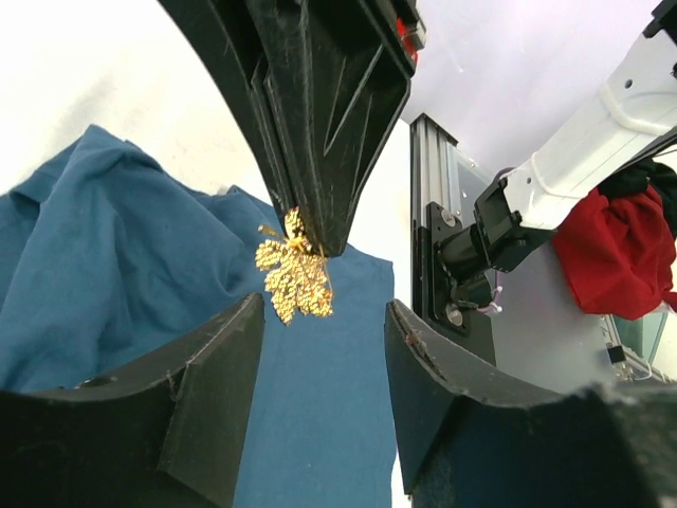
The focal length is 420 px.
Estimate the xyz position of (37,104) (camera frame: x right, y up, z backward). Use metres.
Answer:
(-0.232, 0.120, -0.319)

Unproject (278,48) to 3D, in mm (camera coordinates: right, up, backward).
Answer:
(-18, 65, -127)

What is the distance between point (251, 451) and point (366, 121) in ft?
0.802

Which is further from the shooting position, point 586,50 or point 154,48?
point 586,50

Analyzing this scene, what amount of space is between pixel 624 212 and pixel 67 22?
89.6cm

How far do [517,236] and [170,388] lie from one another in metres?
0.450

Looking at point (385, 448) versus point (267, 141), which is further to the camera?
point (385, 448)

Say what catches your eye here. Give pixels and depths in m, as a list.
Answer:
- garment (126, 276): 0.247 m
- brooch (294, 278): 0.144 m

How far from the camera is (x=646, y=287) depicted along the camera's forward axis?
713mm

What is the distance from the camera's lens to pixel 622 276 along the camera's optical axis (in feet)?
2.310

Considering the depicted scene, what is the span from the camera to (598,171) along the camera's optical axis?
14.76 inches

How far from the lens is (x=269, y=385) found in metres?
0.329

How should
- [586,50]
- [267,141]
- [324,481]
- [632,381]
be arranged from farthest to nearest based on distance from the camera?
[632,381]
[586,50]
[324,481]
[267,141]

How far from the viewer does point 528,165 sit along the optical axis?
0.431 metres

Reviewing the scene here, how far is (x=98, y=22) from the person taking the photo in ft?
1.280

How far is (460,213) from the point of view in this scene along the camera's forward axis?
0.658 m

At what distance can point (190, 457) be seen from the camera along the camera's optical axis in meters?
0.078

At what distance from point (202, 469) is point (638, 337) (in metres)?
1.235
